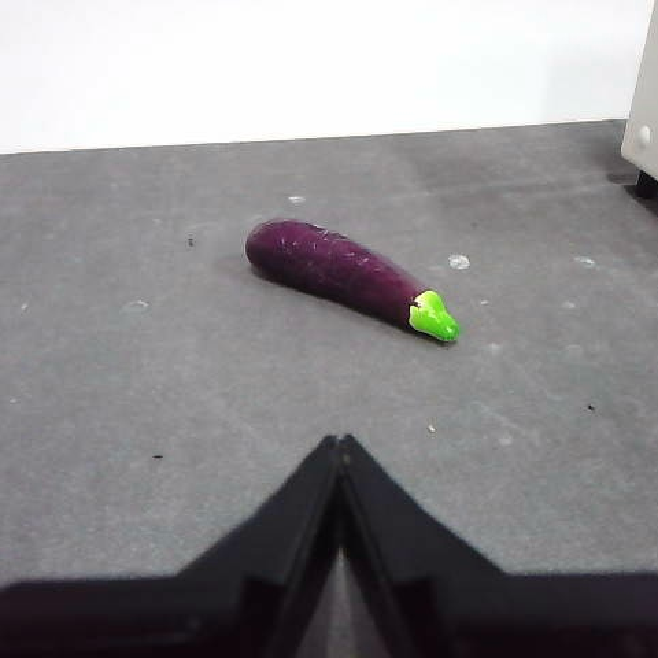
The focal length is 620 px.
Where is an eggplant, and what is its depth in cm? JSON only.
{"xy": [350, 277], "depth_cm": 38.7}
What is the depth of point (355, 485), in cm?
10.4
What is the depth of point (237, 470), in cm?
28.5
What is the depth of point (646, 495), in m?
0.268
